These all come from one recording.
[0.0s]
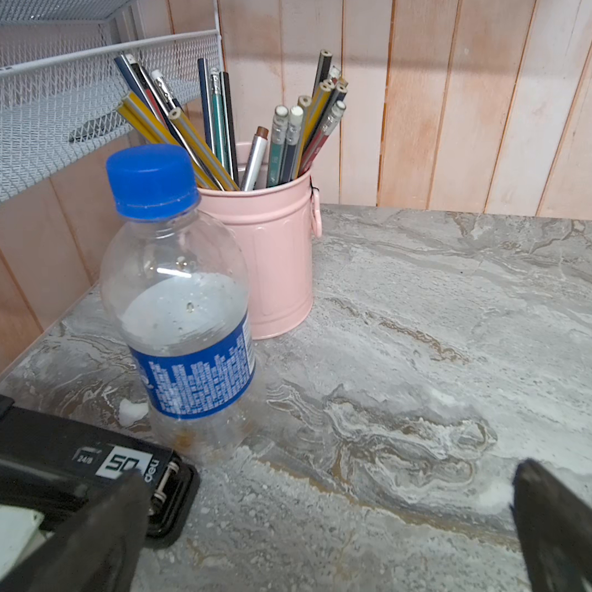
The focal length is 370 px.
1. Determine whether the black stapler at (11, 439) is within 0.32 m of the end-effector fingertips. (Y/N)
Y
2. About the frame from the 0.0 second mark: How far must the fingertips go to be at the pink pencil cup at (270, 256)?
0.171 m, roughly.
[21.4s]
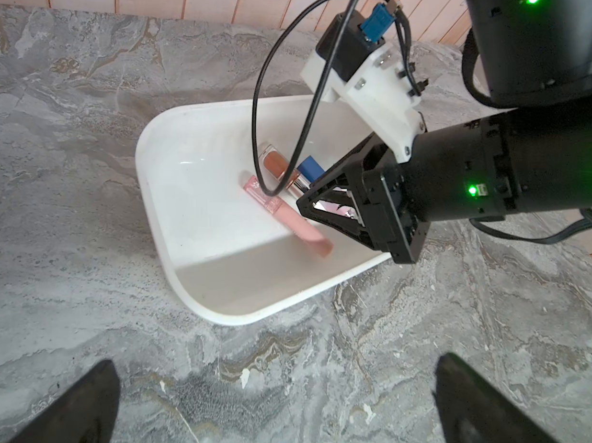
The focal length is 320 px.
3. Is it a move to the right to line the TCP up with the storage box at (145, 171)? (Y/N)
N
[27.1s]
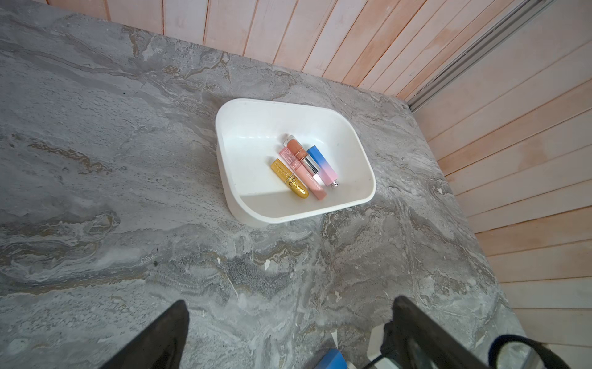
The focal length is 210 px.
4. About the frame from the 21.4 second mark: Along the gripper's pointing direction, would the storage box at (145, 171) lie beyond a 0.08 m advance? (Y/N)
Y
